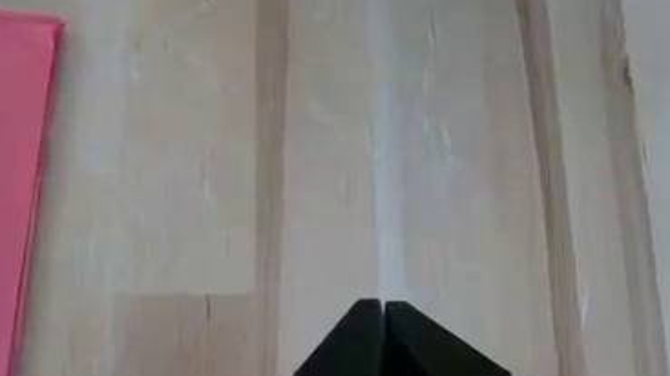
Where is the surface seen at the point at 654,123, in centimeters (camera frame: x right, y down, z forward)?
(14.9, -3.0, 28.0)

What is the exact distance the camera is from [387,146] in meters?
0.23

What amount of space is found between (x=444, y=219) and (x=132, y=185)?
11.3cm

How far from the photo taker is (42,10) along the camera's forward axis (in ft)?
0.64

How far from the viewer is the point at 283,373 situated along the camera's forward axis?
7.47 inches

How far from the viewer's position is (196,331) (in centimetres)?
18.4

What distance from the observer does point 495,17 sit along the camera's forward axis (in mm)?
261

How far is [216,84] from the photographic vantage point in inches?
8.19

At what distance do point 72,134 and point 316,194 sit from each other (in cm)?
8.2

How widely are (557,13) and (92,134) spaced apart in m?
0.21

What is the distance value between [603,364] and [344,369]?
0.652 ft

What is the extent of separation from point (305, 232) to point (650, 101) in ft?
0.61

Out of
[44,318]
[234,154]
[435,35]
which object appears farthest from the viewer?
[435,35]

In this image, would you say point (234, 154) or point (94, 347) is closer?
point (94, 347)

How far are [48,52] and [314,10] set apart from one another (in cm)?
9.5

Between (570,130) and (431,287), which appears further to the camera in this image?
(570,130)

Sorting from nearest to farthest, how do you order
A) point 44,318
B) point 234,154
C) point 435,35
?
1. point 44,318
2. point 234,154
3. point 435,35

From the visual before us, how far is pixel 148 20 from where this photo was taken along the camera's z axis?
0.20 meters

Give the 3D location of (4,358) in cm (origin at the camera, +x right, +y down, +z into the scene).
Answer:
(-9.4, 4.8, 16.3)

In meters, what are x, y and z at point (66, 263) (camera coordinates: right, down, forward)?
(-0.080, 0.023, 0.175)

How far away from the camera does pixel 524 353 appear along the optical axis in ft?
0.73

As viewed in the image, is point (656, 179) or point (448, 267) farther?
point (656, 179)

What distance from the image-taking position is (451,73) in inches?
9.66
